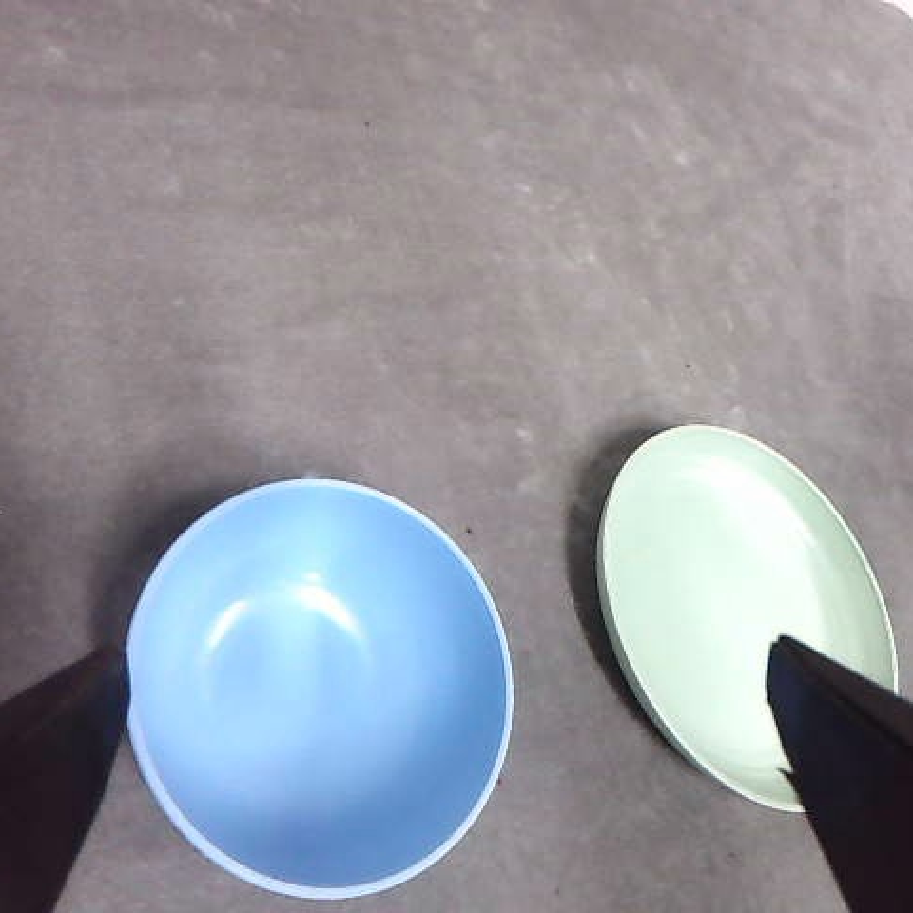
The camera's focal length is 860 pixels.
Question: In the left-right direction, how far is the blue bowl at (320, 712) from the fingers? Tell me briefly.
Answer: For the blue bowl: 5.1 centimetres to the left.

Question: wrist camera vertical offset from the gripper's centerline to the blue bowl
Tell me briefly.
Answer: That's 13.7 centimetres down, gripper frame.

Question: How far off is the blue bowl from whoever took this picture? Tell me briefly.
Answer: The depth is 33.1 centimetres.

